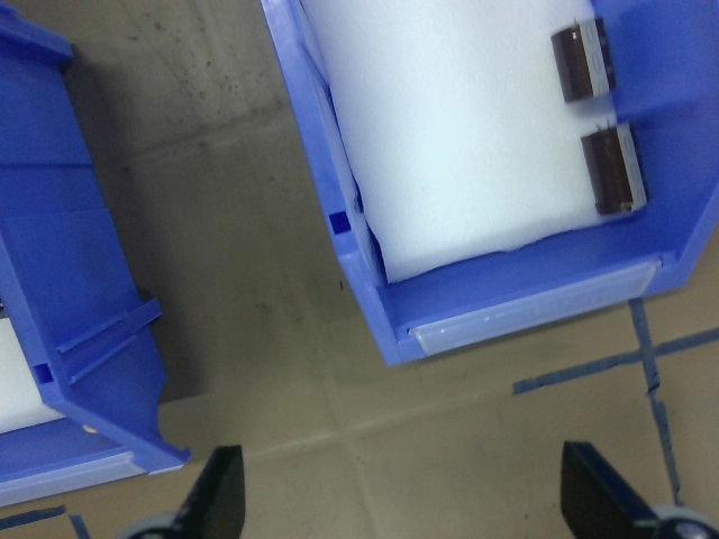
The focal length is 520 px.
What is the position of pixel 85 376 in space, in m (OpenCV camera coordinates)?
(-0.153, 0.059, 0.285)

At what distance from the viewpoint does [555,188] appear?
1.152ft

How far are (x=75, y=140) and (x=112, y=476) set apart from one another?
0.767ft

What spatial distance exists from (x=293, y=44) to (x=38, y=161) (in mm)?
182

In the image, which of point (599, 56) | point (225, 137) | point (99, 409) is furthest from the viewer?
point (225, 137)

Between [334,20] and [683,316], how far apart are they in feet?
1.07

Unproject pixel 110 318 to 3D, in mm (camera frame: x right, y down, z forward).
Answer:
(-160, 31, 327)

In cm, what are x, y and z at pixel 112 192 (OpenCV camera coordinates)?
(-18.3, -5.6, 37.9)

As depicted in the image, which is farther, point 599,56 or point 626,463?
point 626,463

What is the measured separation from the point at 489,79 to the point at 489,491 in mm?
311

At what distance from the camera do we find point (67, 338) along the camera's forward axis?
0.918ft

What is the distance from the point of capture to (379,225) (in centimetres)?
35.7

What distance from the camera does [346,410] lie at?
1.328ft

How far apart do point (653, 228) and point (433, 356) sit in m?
0.17

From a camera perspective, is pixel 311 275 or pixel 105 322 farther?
pixel 311 275

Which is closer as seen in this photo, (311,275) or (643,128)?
(643,128)

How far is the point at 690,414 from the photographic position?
39.8 centimetres

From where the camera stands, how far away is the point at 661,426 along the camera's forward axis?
40.0cm

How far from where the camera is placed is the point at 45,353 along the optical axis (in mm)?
258

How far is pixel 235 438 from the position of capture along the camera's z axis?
41.2 centimetres

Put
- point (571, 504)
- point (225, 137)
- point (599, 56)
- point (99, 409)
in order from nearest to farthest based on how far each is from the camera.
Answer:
point (571, 504), point (99, 409), point (599, 56), point (225, 137)

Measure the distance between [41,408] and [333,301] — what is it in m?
0.23

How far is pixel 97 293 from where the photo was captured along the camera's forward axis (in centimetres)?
32.7
